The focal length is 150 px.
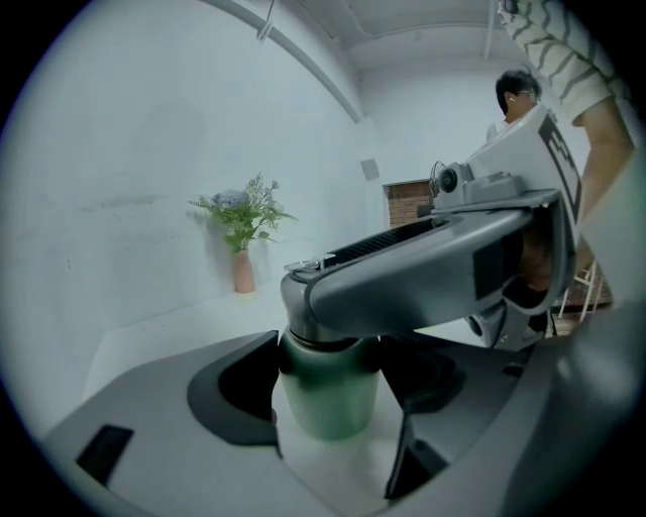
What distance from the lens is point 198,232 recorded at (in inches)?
13.39

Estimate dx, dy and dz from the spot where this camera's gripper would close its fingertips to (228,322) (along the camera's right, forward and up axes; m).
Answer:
(-0.205, 0.158, -0.080)

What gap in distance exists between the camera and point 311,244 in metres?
0.755

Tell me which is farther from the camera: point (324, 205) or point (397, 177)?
point (397, 177)

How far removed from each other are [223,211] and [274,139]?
44.0cm

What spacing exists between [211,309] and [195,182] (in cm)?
34.2

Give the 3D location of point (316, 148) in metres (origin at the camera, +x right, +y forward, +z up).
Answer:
(-0.047, 0.764, 0.623)

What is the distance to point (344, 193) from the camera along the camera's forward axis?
3.488 feet

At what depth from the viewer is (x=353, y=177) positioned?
120.9 centimetres

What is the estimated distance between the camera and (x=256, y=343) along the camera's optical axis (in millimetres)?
79

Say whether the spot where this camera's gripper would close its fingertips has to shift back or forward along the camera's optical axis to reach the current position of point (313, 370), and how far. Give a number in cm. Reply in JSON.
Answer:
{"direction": "back", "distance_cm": 2.7}

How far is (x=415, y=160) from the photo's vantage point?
1221mm

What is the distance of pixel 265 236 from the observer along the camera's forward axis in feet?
1.382

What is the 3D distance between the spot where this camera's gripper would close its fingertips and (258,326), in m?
0.218

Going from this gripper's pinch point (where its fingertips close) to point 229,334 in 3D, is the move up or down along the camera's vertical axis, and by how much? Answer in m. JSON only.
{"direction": "down", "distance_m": 0.085}

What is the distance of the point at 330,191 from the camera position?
898 mm

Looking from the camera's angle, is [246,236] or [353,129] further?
[353,129]

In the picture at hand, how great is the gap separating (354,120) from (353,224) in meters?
1.177

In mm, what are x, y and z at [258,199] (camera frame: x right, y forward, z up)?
(-163, 348, 145)

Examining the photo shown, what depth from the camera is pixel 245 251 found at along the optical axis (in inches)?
16.59

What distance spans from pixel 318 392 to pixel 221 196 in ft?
1.332

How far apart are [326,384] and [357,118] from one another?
1.958 m

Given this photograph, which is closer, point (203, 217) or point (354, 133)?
point (203, 217)

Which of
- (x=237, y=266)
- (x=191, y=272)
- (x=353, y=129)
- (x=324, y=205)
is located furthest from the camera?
(x=353, y=129)

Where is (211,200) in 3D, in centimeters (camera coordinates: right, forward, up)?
(-29.4, 32.9, 14.9)

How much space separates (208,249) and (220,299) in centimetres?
14.3

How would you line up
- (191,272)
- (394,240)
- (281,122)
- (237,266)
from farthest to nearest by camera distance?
(281,122) → (237,266) → (191,272) → (394,240)
